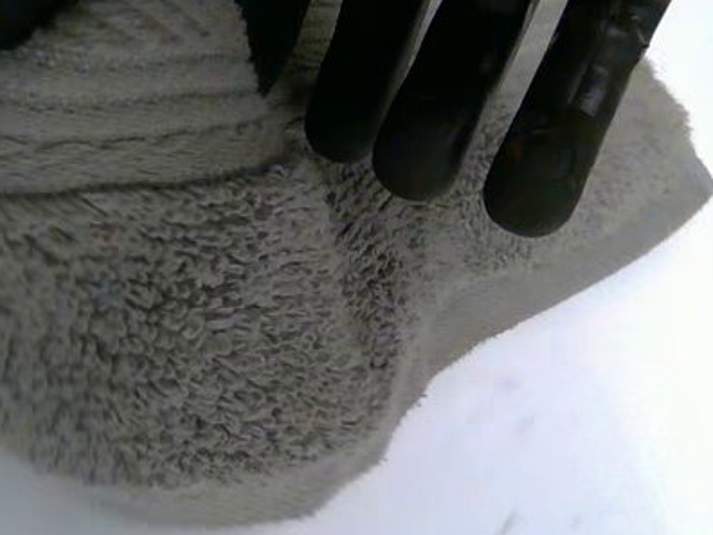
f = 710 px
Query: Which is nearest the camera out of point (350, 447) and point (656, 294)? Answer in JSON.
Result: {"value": "point (350, 447)"}
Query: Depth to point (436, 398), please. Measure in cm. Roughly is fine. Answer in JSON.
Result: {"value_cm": 18}
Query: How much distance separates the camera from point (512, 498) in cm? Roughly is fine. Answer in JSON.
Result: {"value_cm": 18}
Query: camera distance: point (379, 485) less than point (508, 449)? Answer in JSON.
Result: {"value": true}
